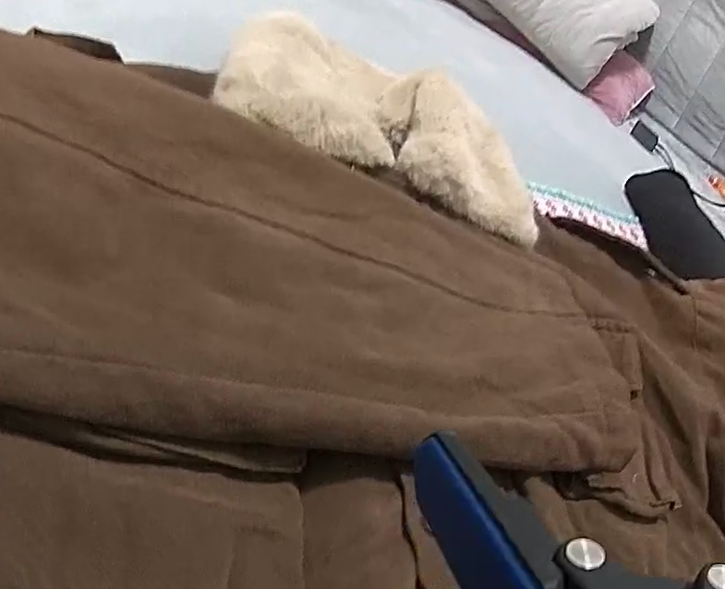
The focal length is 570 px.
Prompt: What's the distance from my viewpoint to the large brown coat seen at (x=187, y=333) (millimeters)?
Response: approximately 191 mm

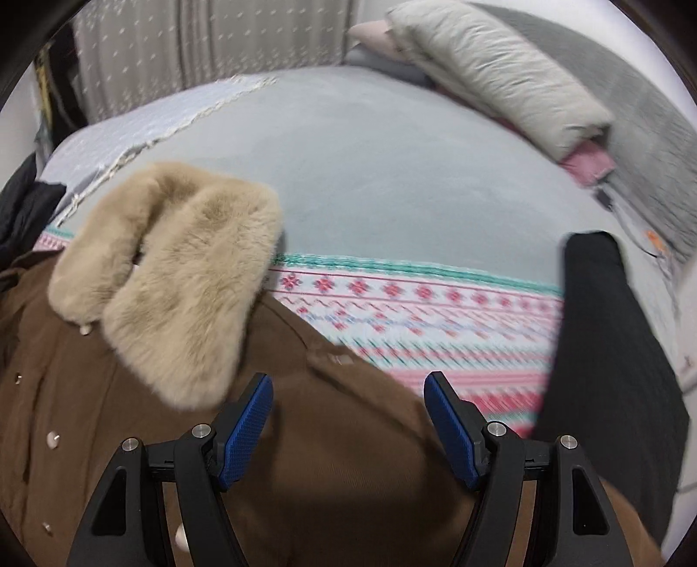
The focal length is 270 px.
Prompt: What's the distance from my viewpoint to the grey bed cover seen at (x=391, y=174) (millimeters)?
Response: approximately 320 mm

